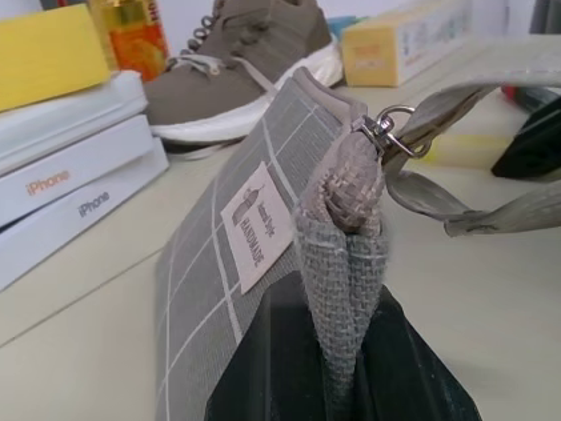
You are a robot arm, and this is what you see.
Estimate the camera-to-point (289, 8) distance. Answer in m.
0.496 m.
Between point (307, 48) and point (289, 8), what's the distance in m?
0.039 m.
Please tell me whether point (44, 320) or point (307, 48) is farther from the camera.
Point (307, 48).
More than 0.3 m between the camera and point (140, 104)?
Yes.
